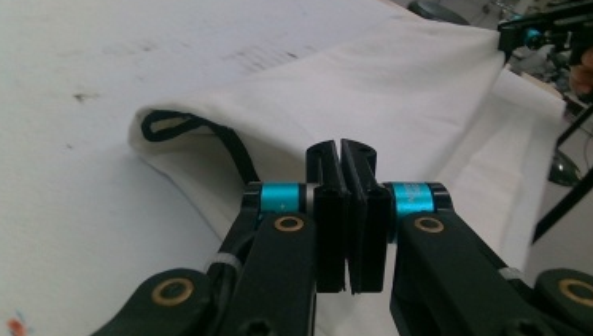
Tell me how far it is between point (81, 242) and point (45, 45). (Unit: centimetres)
about 16.6 cm
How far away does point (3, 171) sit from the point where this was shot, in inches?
about 6.4 in
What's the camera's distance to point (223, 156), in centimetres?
about 20.4 cm
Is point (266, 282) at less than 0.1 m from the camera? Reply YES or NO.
YES
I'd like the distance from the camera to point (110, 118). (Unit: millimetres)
about 205 mm
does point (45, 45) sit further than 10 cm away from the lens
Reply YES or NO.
YES
